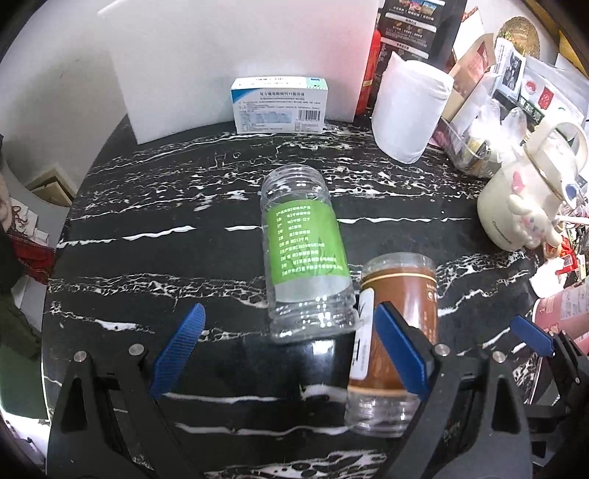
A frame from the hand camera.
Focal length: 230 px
Q1. The surface at (x=233, y=95) is how far from the camera?
A1. about 23.9 centimeters

Q2. Which would the camera see as farther away: the surface at (x=391, y=384) or the surface at (x=461, y=336)?
A2. the surface at (x=461, y=336)

Q3. What distance is the surface at (x=335, y=348) from the camera at?
A3. about 16.3 centimeters

Q4. Please give distance of the surface at (x=233, y=95) from the surface at (x=335, y=348).
A4. about 29.7 centimeters

